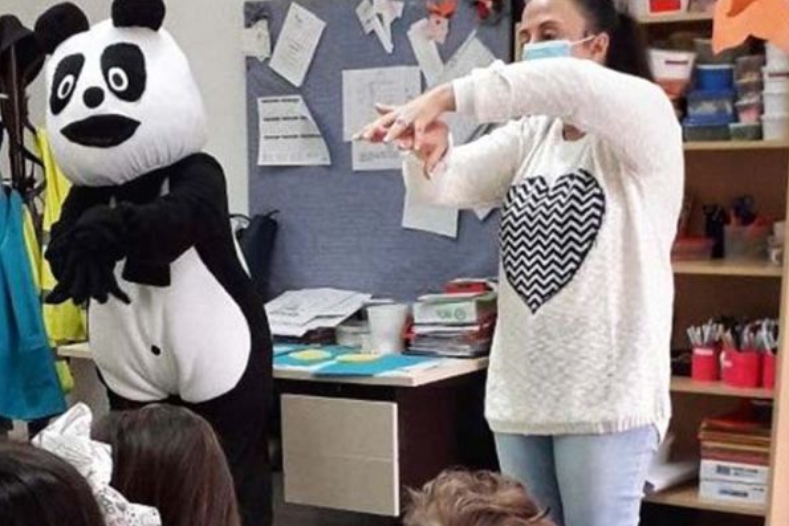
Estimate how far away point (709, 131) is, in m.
3.162
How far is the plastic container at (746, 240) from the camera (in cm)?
324.8
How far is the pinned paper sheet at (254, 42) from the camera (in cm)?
397.3
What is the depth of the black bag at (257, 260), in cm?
396.1
